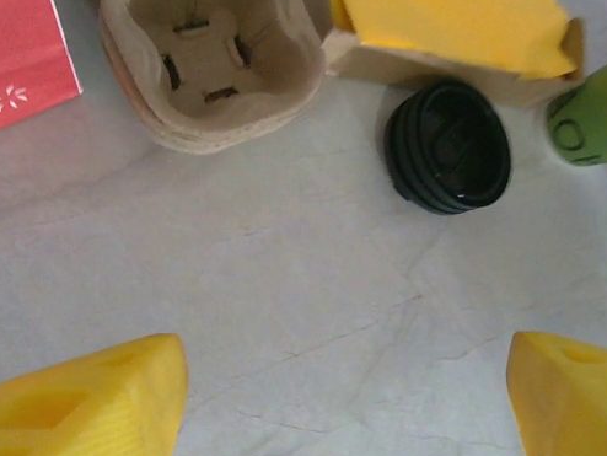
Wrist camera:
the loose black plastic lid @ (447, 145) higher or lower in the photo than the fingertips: Higher
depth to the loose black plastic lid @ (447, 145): 34.0 cm
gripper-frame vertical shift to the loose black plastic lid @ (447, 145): Down 5.7 cm
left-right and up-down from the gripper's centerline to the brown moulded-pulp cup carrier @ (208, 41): Left 8.0 cm, up 1.9 cm
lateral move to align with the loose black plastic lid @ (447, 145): Right 7.4 cm
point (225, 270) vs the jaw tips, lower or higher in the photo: Higher
